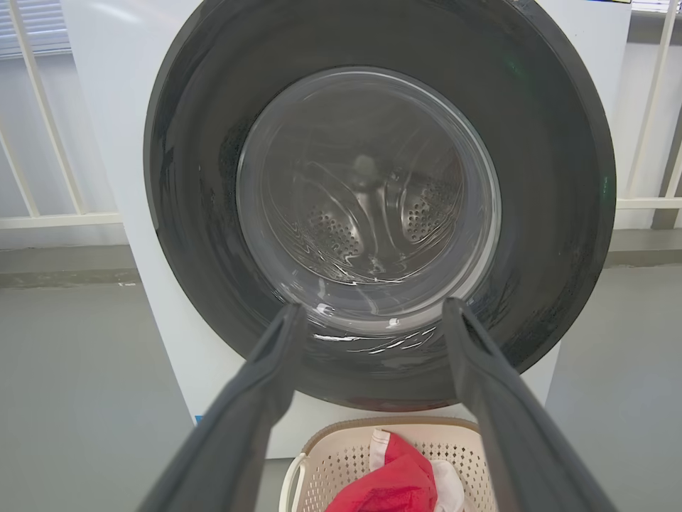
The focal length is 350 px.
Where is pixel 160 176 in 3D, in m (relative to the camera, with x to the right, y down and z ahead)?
(-0.177, -0.078, 0.359)

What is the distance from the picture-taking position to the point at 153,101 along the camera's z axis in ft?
1.10

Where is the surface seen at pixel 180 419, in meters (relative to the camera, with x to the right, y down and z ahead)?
(-0.304, 0.312, 0.699)

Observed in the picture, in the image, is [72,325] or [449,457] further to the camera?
[72,325]

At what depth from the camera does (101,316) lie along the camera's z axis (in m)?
1.06

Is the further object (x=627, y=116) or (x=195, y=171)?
(x=627, y=116)

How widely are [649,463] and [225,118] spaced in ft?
2.62

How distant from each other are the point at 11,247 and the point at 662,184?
2.39 meters

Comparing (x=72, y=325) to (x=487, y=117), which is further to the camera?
(x=72, y=325)

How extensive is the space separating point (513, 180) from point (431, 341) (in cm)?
21.1

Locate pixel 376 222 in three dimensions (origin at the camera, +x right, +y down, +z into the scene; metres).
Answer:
(0.044, -0.041, 0.422)

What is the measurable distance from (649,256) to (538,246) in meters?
1.17

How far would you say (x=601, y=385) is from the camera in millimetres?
658

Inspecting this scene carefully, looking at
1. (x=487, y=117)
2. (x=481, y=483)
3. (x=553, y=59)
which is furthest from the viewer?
(x=481, y=483)

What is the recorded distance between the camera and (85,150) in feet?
3.61

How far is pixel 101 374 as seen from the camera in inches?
33.15

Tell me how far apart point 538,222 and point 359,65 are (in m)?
0.23

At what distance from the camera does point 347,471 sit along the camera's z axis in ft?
1.67

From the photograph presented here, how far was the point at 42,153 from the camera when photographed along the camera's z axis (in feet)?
3.65

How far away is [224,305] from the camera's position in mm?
426

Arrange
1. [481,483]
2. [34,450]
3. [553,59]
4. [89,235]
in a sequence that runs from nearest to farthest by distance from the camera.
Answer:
1. [553,59]
2. [481,483]
3. [34,450]
4. [89,235]

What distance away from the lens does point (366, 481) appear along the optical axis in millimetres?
401

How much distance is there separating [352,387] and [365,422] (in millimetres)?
103
